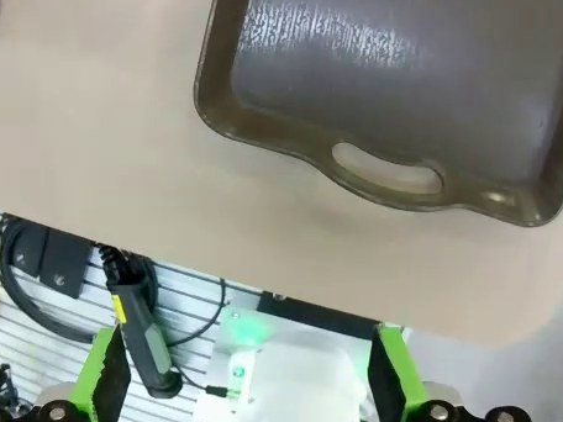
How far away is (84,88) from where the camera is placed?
31.2 centimetres

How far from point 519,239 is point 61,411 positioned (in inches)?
14.08

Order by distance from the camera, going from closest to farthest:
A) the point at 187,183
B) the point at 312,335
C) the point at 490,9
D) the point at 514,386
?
the point at 490,9 < the point at 187,183 < the point at 312,335 < the point at 514,386

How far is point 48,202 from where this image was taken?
0.35 meters

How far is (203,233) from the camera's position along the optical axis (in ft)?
1.15

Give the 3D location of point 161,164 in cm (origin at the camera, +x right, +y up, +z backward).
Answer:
(-9.2, 3.6, -33.2)

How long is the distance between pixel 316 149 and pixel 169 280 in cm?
31.4

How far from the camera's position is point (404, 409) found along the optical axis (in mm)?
106

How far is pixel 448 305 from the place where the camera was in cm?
36.6

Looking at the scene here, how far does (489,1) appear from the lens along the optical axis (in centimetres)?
27.2

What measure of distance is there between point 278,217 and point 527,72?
0.22 m

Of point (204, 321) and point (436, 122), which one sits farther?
point (204, 321)

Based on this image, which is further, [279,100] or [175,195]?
[175,195]

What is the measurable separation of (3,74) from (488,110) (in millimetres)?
384

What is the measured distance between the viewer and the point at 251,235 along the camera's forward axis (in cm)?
35.0

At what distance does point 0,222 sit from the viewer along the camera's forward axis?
51.0cm

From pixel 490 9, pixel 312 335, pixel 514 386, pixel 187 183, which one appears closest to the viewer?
pixel 490 9

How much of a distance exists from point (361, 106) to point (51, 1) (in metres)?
0.25

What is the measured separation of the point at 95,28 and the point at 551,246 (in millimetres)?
411

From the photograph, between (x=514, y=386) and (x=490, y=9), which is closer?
(x=490, y=9)

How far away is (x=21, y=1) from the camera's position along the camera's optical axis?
286mm

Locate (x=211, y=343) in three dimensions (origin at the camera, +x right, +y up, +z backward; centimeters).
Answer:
(-9.0, -17.5, -56.7)

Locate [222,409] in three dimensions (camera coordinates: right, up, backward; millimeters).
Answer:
(-74, -265, -554)
